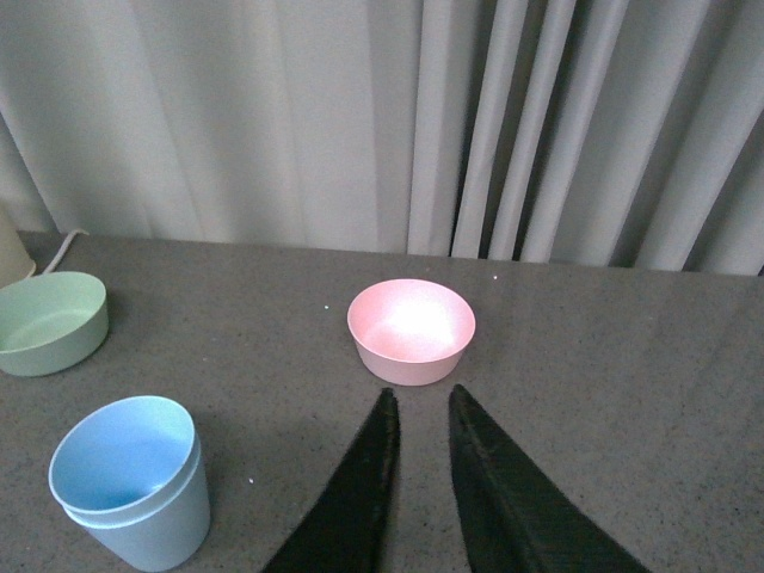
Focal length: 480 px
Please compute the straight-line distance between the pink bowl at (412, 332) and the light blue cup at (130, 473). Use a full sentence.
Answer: The segment joining the pink bowl at (412, 332) and the light blue cup at (130, 473) has a length of 277 millimeters.
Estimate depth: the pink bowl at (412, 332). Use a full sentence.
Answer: In this image, the depth of the pink bowl at (412, 332) is roughly 490 millimeters.
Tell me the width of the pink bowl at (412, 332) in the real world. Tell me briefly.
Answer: Width-wise, the pink bowl at (412, 332) comes in at 114 millimeters.
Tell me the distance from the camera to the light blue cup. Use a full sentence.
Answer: The camera sees the light blue cup at a depth of 312 millimeters.
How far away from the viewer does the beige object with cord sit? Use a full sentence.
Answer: The z-distance from the camera to the beige object with cord is 518 millimeters.
